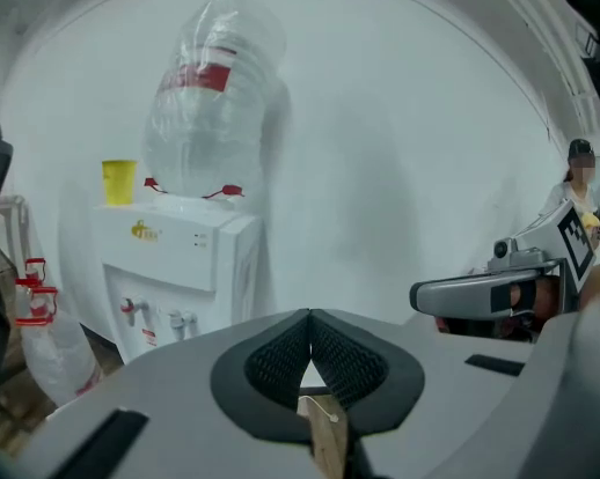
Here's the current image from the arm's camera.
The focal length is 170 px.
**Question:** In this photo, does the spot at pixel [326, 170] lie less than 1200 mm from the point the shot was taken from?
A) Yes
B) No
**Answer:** A

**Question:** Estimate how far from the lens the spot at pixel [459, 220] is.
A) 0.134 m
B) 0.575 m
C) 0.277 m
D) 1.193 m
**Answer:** B

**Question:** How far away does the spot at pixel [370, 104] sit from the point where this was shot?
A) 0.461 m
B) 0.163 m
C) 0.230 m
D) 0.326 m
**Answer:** A

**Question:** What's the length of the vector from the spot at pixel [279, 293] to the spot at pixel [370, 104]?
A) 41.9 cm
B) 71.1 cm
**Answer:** B

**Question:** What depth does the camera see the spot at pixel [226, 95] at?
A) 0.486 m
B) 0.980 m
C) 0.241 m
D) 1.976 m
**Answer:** C

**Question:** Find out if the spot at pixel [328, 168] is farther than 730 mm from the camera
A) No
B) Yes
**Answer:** A

